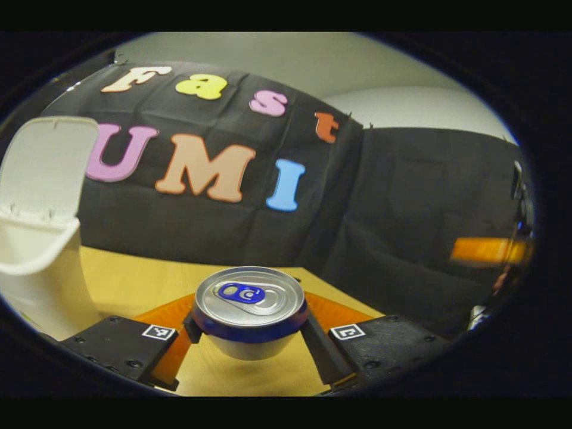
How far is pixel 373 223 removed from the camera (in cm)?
79.8

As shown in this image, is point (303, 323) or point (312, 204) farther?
point (312, 204)

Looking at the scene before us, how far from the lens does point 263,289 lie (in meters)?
0.112

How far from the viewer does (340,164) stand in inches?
33.38

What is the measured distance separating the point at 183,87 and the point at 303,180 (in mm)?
740

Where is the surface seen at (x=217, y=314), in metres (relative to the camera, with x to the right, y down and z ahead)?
(-0.036, 0.064, 0.087)

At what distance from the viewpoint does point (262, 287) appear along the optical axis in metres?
0.114

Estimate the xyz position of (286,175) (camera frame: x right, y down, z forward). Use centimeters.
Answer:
(0.5, -20.0, 83.6)

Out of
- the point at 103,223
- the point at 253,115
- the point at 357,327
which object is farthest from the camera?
the point at 253,115

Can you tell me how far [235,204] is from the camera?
0.760 m

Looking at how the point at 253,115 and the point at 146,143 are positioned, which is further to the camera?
the point at 253,115

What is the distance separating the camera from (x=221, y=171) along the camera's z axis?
699 mm

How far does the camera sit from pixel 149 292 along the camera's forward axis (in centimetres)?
39.3

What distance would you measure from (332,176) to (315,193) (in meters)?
0.125

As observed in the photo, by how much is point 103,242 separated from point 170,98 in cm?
72.8

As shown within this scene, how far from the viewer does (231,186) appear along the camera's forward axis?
733mm

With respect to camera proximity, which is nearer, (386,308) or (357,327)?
(357,327)

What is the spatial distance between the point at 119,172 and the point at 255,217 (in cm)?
61.3

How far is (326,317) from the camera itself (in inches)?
4.07

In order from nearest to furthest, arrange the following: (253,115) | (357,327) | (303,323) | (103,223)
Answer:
1. (357,327)
2. (303,323)
3. (103,223)
4. (253,115)

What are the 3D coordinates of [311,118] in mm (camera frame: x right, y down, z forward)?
(149, -538, 819)

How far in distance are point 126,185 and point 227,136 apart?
0.458 metres

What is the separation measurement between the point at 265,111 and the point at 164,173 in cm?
56.1
